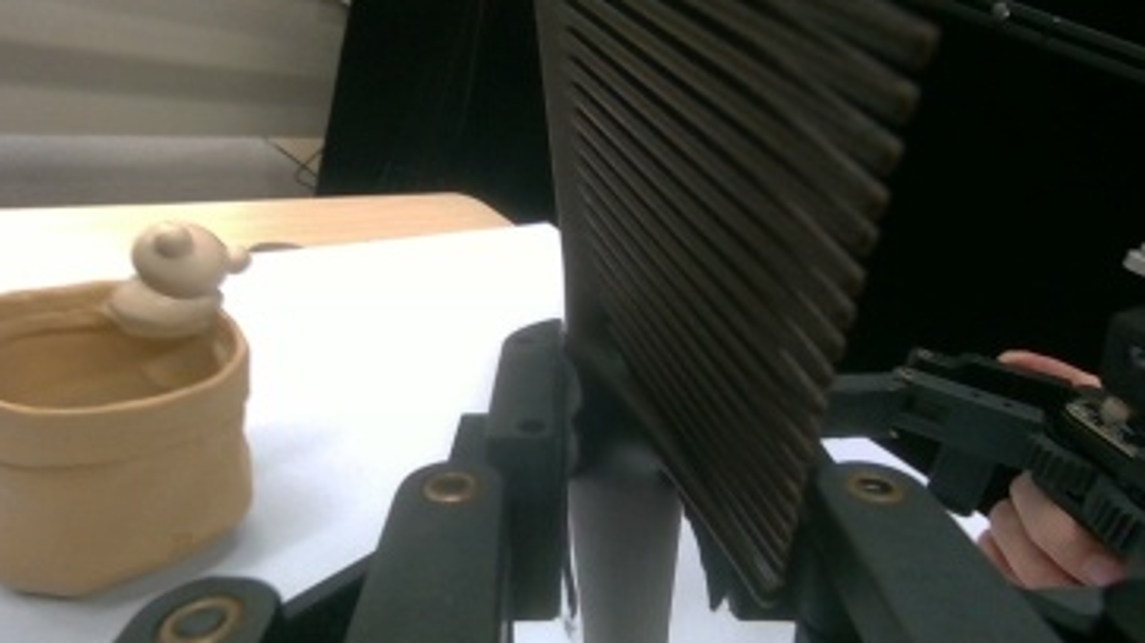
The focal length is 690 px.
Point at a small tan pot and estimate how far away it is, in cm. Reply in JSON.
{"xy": [99, 461], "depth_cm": 18.3}
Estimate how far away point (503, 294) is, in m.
0.482
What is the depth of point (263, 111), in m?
1.563
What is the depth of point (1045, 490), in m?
0.222
